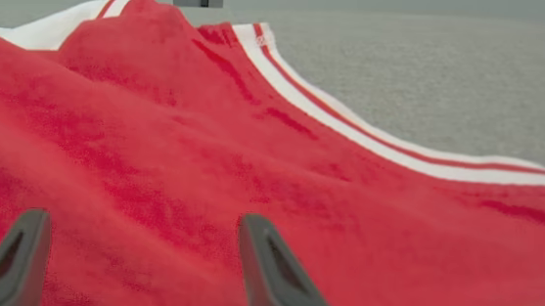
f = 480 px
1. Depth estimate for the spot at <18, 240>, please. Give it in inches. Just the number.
3.4
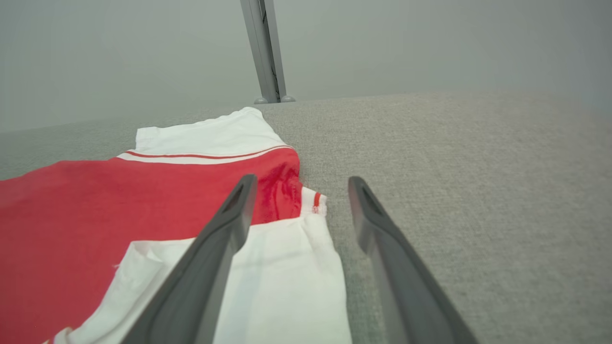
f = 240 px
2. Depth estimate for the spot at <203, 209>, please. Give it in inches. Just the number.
6.3
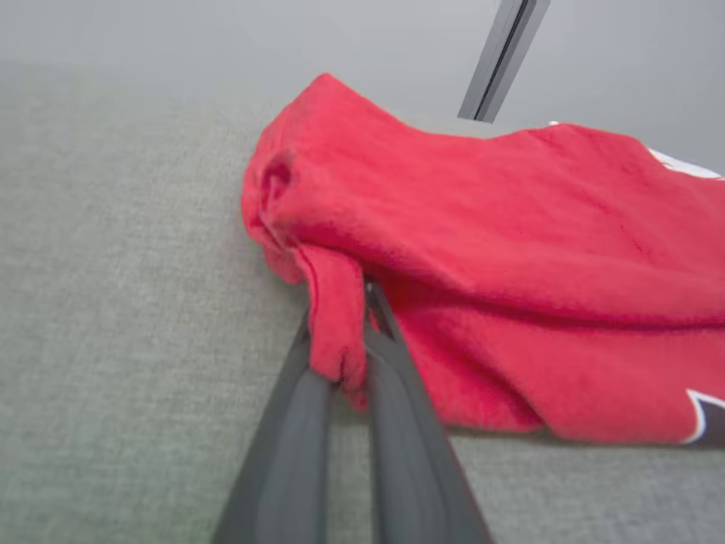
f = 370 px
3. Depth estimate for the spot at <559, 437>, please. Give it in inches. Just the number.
4.4
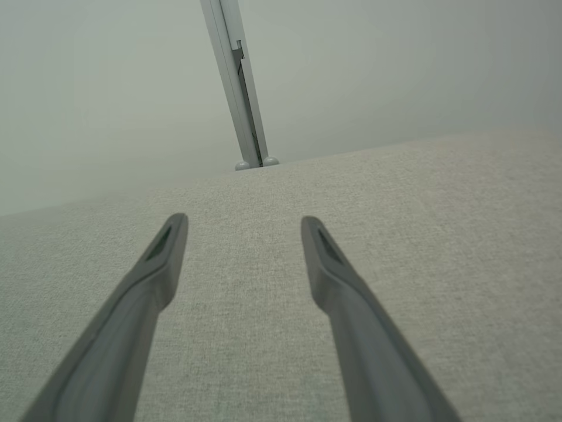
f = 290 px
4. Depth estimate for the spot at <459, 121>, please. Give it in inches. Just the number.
25.2
